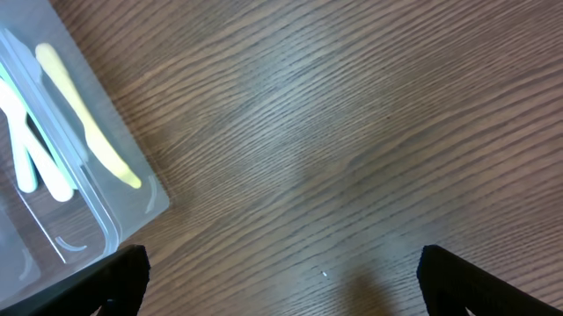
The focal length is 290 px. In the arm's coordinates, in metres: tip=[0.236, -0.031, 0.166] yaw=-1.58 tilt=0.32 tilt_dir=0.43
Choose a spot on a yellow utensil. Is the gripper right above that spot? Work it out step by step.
Yellow utensil: at (47, 57)
Spot straight below the gripper: (305, 168)
Offset right in the picture ≈ -0.266 m
Offset up in the picture ≈ 0.107 m
Picture right, in the arm's axes = (cos(yaw), sin(yaw)) = (cos(-1.58), sin(-1.58)) = (-0.009, -1.000)
Picture up, in the arm's axes = (-sin(yaw), cos(yaw)) = (1.000, -0.009)
Move = offset right · picture right + offset up · picture up = -0.266 · (-0.009, -1.000) + 0.107 · (1.000, -0.009) = (0.109, 0.265) m
Target = tip + move = (0.236, -0.031) + (0.109, 0.265) = (0.345, 0.234) m
Length of the move = √(0.109² + 0.265²) = 0.287 m
Lined up (within 0.02 m)? 0.287 ≥ 0.02, so no
